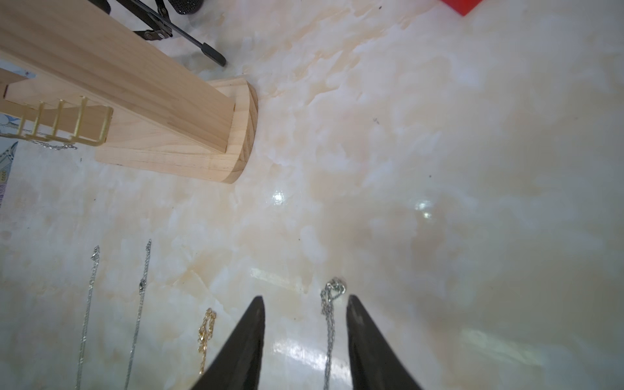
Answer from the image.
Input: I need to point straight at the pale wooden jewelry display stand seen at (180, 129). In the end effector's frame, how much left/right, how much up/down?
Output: 8.4 cm to the left; 5.5 cm up
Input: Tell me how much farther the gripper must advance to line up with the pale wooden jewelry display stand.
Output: roughly 8.3 cm
